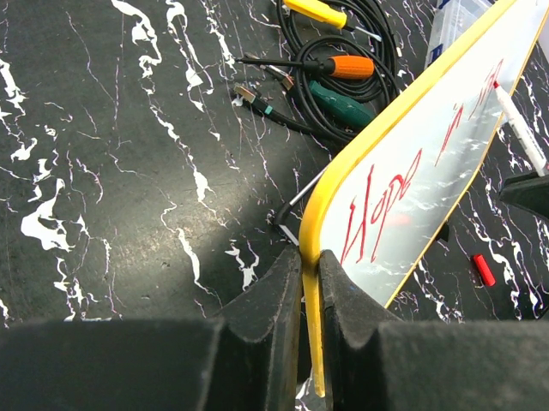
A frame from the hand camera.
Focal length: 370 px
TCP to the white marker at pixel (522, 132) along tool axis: 14.8 cm
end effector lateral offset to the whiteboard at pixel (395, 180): right by 4.2 cm
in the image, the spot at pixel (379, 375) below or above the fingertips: below
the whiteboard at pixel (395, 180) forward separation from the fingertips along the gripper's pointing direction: 4.5 cm
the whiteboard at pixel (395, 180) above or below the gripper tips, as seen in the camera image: above
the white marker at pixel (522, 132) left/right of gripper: right
